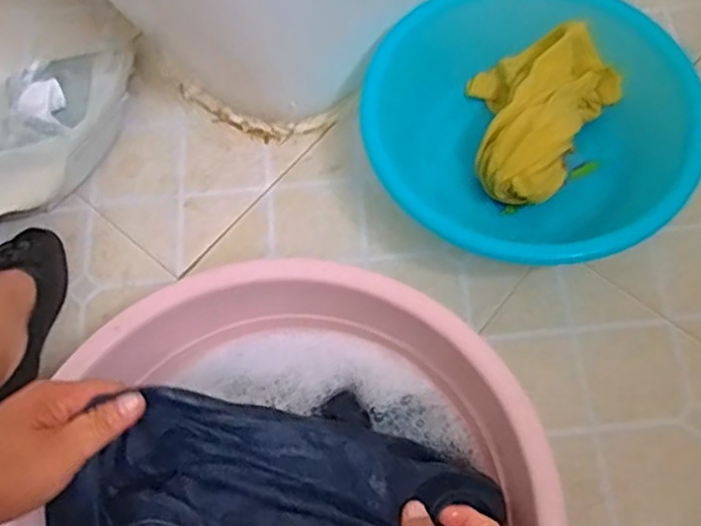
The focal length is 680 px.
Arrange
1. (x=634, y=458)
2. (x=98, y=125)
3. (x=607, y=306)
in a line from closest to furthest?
(x=634, y=458), (x=607, y=306), (x=98, y=125)

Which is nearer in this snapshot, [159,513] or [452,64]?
[159,513]

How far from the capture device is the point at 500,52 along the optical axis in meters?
0.830

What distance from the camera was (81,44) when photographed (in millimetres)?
898

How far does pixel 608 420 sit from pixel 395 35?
47.0 centimetres

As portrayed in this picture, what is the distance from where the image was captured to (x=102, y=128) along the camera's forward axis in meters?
0.816

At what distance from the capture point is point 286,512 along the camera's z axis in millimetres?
425

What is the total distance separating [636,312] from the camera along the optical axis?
2.367 ft

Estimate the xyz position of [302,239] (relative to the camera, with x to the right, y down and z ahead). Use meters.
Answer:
(-0.056, -0.026, 0.783)

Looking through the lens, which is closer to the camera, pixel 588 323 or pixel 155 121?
pixel 588 323

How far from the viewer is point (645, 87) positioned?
77.2cm

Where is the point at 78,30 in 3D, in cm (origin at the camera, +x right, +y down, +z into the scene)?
(-36.4, -31.1, 93.0)

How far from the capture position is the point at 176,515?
1.289ft

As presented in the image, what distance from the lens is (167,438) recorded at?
41.3cm

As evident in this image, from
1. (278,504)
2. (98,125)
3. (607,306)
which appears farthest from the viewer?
(98,125)

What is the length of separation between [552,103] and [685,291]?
9.96 inches

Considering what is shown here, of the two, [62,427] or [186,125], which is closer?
[62,427]

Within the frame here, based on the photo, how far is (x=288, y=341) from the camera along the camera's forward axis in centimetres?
62.9

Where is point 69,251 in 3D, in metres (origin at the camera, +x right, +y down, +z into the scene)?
(-0.329, -0.013, 0.804)

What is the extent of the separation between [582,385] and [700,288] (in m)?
0.180

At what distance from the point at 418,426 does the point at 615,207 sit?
340mm

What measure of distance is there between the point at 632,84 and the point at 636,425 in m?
0.391

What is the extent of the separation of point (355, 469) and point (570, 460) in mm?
311
